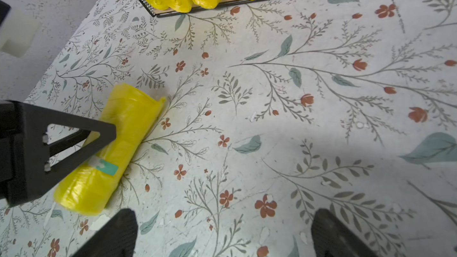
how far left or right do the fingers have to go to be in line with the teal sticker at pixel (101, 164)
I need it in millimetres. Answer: 126 mm left.
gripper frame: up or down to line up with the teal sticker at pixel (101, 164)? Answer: Down.
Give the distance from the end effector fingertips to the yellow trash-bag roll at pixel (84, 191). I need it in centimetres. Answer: 18.4 cm.
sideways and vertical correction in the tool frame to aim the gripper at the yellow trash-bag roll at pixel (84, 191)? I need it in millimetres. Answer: 139 mm left, 82 mm down.
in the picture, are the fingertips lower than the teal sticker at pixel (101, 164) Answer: Yes.
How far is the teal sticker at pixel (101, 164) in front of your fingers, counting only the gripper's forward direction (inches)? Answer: 4.1 in.
